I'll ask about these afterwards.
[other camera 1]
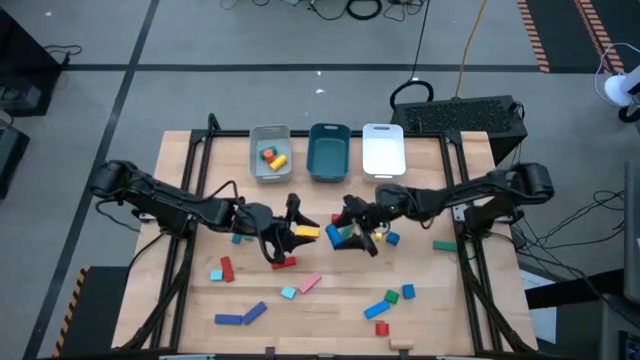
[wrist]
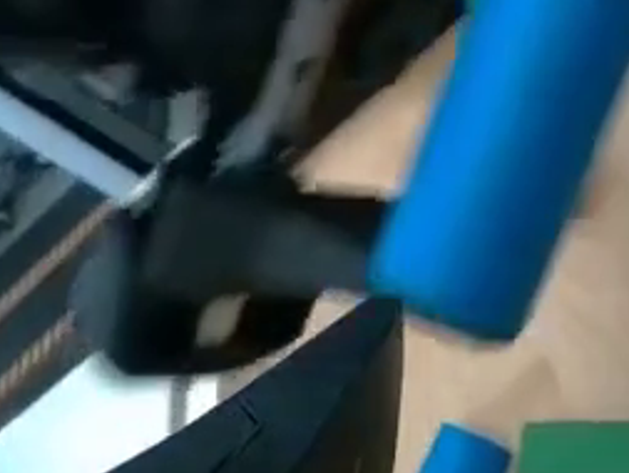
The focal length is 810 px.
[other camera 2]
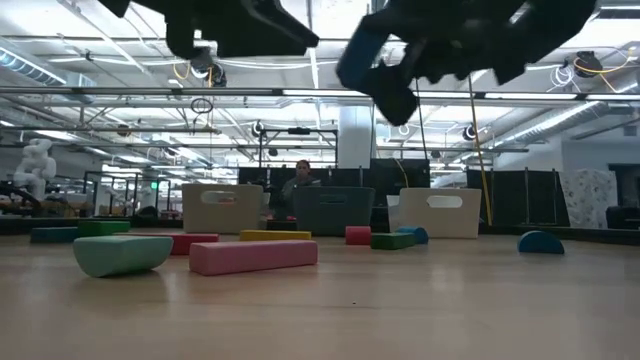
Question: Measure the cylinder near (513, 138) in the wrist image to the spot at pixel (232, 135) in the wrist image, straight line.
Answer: About 0.087 metres.

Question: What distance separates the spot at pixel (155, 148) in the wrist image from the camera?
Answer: About 2.607 metres.

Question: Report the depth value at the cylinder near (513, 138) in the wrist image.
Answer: About 0.126 metres.

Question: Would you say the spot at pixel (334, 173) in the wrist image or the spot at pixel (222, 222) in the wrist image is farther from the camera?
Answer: The spot at pixel (334, 173) in the wrist image.

